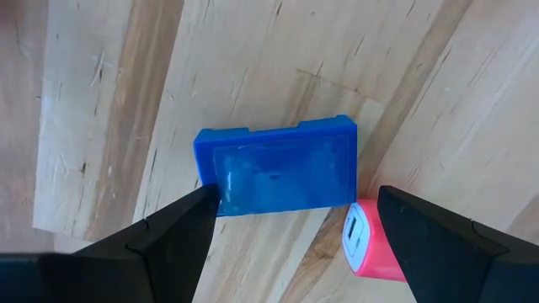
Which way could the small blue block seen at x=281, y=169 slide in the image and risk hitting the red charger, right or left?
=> Right
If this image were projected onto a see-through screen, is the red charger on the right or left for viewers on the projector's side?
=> Right
